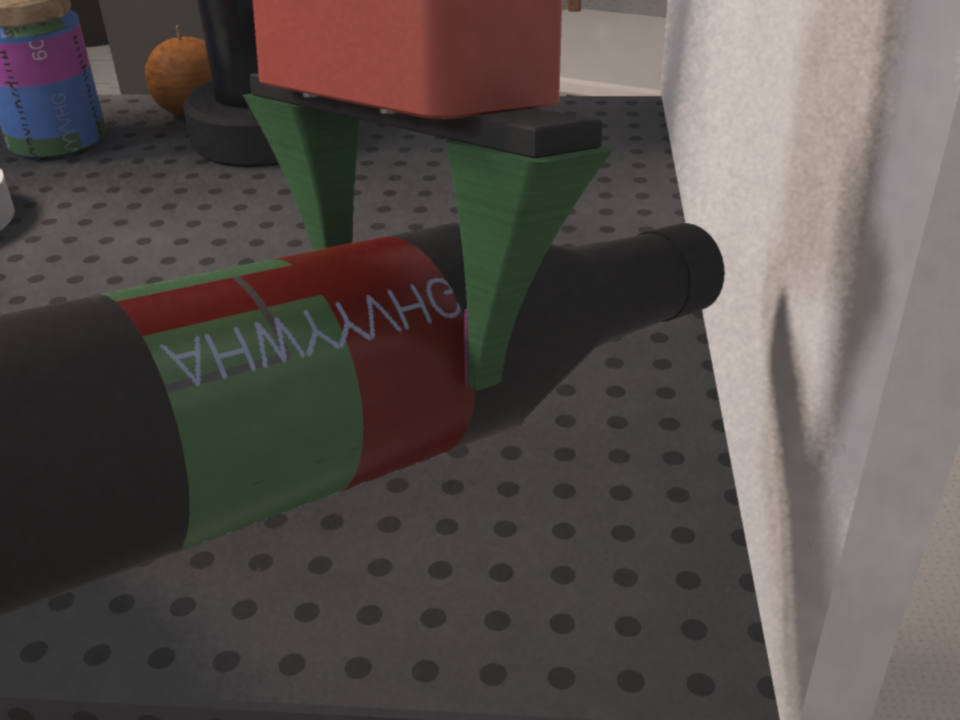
Measure the straight-line distance from the surface at 347,414 to the bottle near 283,387.

1.7 cm

Please tell me whether the bottle near 283,387 or the surface at 603,263 is farther from the camera.

the surface at 603,263

If you measured from the camera, would the surface at 398,104 or the surface at 46,249 be closer?

the surface at 398,104

How far is the surface at 603,263 located from the surface at 46,249?

41.9 cm

What depth does the camera see the surface at 37,374 at?

19.0 cm

At what distance from the camera does the surface at 678,329 appear?

50.6 cm

Next, the distance between the surface at 37,374 and the surface at 86,35.

369.7 cm

